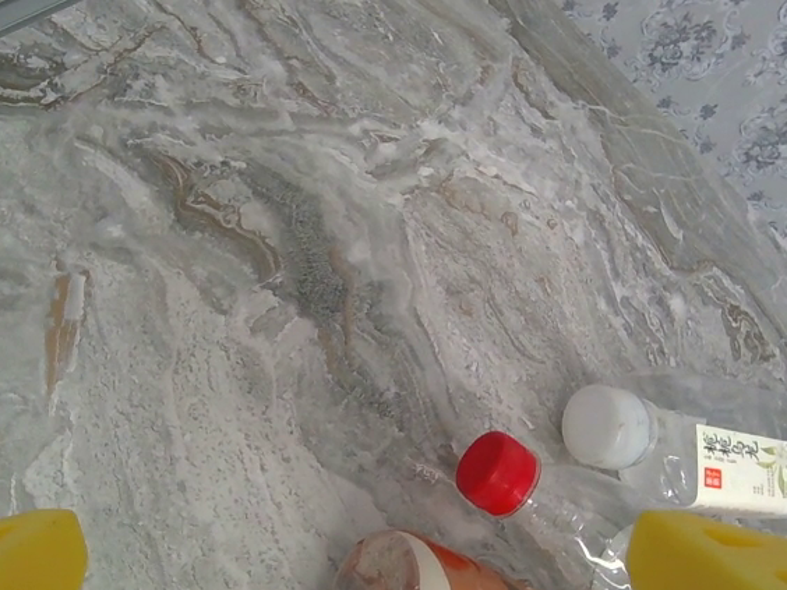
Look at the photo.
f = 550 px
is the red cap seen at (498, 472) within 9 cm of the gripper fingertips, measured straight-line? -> Nope.
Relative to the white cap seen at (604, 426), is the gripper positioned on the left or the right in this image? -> left
